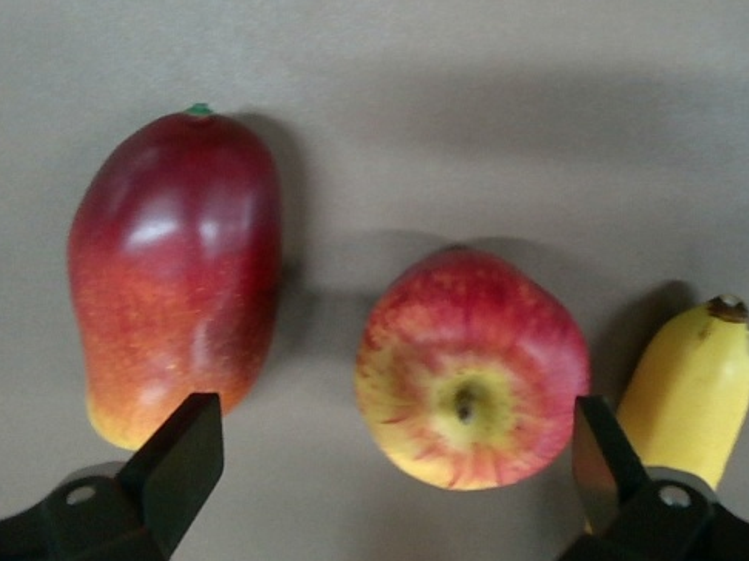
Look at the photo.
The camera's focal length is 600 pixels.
Looking from the camera, should the label 'the banana is on the left of the apple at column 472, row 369' be rejected?
yes
Would tapping the banana from the left move it closer to the middle of the image?
no
